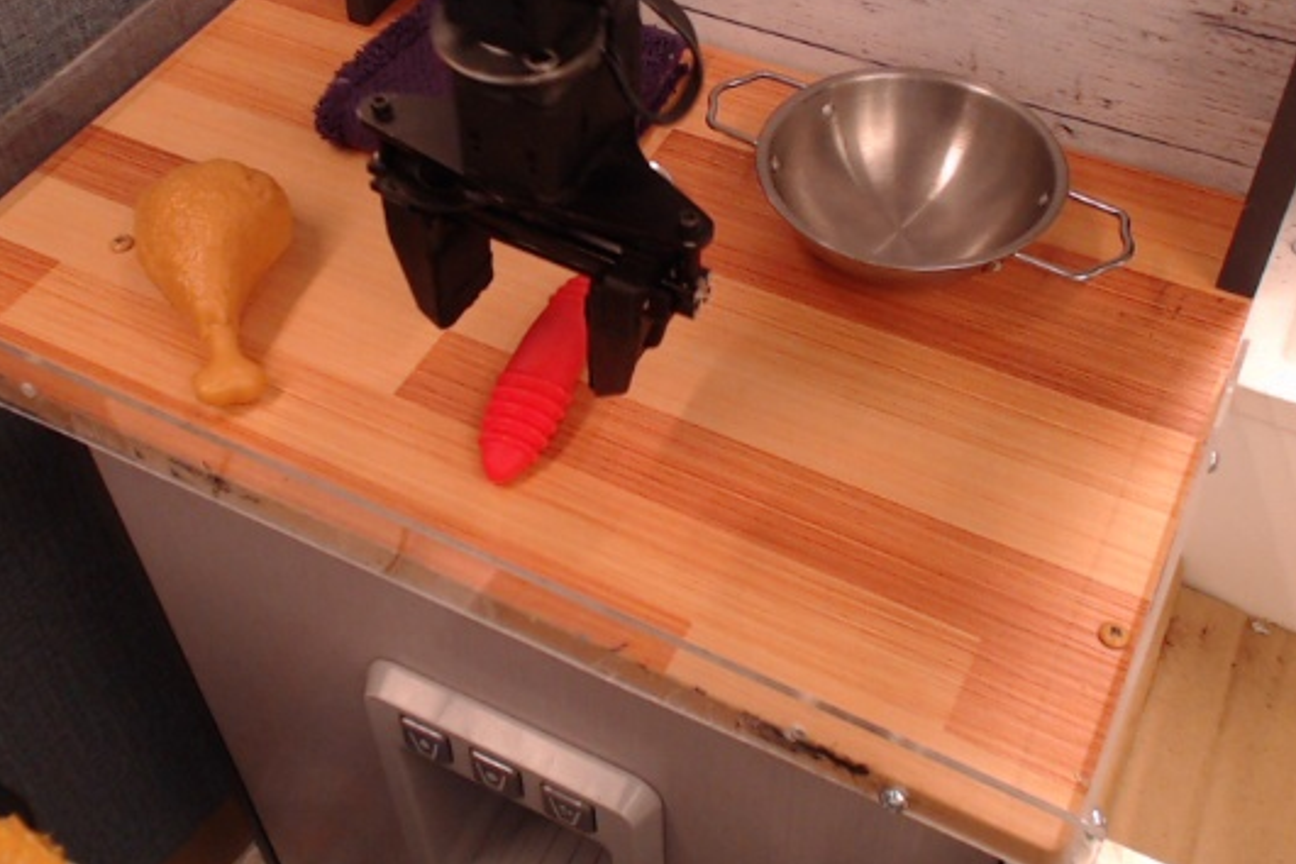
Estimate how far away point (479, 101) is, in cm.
35.5
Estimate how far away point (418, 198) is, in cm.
39.7
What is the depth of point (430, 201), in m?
0.396
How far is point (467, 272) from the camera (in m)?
0.430
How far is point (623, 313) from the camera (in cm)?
37.9
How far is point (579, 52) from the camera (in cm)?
33.9
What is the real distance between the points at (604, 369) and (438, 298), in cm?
5.4
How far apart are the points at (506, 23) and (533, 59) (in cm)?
1.0
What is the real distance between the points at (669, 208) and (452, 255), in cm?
7.9
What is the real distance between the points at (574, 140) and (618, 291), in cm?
4.0
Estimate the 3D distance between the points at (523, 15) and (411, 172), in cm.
8.4
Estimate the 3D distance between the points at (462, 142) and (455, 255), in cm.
5.7
